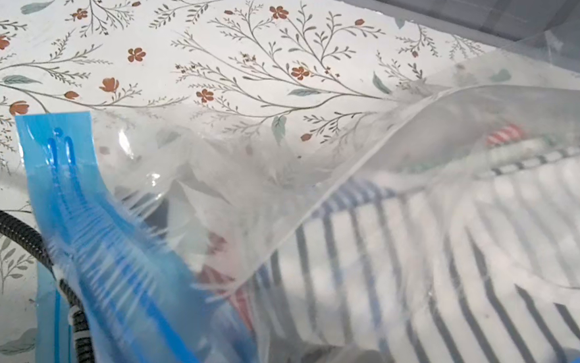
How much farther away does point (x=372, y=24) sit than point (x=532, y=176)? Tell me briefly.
Relative to point (x=532, y=176), point (x=372, y=24) is further back by 16.5 centimeters.
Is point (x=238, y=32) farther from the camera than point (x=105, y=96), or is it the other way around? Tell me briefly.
Between point (x=238, y=32) and point (x=105, y=96), the greater distance from the camera belongs to point (x=238, y=32).
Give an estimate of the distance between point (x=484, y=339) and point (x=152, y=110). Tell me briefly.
Point (x=484, y=339) and point (x=152, y=110) are 28.8 centimeters apart.
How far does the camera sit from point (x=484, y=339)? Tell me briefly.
In this image, the depth of point (x=484, y=339) is roughly 24.6 centimeters.
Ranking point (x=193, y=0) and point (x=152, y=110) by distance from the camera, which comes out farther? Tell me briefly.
Between point (x=193, y=0) and point (x=152, y=110), the object deeper in the scene is point (x=193, y=0).
